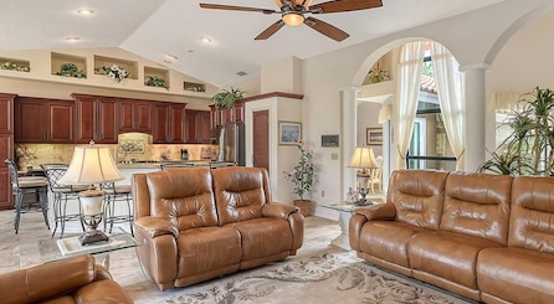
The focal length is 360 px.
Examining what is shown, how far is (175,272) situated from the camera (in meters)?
3.29

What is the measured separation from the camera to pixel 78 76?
875cm

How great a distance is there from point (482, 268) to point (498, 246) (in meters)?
0.42

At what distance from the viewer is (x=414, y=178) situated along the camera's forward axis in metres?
3.88

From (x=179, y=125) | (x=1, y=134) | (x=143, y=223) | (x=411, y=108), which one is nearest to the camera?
(x=143, y=223)

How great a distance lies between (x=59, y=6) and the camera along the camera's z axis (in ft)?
17.0

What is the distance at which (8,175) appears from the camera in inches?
310

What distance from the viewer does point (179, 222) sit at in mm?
3754

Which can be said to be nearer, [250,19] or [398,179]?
[398,179]

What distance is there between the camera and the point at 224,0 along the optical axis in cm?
527

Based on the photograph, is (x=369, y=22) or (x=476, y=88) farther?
(x=369, y=22)

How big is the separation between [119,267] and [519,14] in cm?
517

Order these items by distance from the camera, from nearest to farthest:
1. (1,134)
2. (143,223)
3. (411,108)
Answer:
(143,223) < (411,108) < (1,134)

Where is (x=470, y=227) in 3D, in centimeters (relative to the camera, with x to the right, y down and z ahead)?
(183, 72, 324)

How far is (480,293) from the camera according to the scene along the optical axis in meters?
2.69

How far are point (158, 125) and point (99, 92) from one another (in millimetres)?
1504

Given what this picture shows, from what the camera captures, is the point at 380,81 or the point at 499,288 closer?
the point at 499,288

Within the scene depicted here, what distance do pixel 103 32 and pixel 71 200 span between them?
119 inches

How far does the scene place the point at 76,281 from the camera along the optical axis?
2.23 m

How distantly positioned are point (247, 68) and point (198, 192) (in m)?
4.81

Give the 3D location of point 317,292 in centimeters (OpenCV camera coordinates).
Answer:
(37, 123, 320)

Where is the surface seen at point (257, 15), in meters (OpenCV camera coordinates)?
(-0.27, -2.13, 5.61)

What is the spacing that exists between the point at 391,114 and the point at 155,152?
20.1ft
